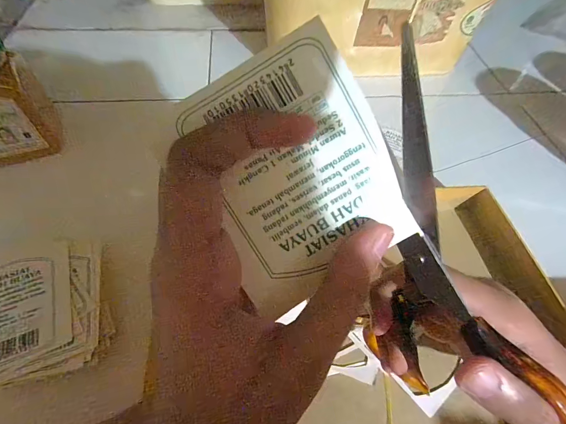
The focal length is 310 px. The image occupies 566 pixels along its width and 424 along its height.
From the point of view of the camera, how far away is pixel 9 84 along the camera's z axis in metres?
0.260

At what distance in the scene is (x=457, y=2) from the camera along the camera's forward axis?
0.345 meters

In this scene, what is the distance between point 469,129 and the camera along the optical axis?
0.427 meters

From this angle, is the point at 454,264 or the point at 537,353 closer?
the point at 537,353

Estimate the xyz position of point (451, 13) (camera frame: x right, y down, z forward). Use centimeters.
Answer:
(19.5, -22.9, 35.6)

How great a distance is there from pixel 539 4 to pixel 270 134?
2.804 feet

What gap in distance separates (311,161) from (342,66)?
0.105 feet

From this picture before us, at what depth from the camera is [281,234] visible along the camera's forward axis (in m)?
0.110

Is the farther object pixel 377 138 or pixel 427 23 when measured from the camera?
pixel 427 23

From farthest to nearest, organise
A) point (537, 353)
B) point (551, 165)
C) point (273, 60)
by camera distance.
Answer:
point (551, 165), point (537, 353), point (273, 60)

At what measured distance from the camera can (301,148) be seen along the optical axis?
0.106 metres

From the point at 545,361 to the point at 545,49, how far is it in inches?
31.10

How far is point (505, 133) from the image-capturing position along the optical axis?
38.7 cm

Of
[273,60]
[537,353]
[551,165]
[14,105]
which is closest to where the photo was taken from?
[273,60]

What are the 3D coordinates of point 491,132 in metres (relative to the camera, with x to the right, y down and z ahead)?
(0.273, -0.105, 0.402)

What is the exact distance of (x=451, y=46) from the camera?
15.43 inches

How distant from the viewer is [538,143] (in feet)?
1.158

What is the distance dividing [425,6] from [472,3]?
2.14 inches

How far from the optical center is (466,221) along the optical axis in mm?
279

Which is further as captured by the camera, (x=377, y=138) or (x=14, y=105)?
(x=14, y=105)

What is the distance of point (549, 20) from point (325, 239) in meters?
0.837

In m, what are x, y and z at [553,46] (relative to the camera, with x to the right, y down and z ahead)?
(0.548, -0.335, 0.619)

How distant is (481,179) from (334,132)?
40.8 centimetres
